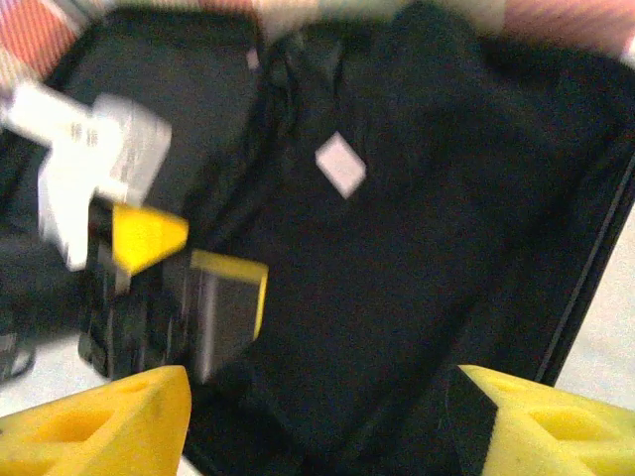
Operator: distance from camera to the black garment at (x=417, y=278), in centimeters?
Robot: Looks like 32.3 cm.
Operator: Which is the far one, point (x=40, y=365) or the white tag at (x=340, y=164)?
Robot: Point (x=40, y=365), by depth.
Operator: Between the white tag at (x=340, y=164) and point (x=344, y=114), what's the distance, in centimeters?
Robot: Approximately 5.3 cm.
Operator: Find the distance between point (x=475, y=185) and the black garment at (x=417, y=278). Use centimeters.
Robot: Around 8.9 cm, point to point.
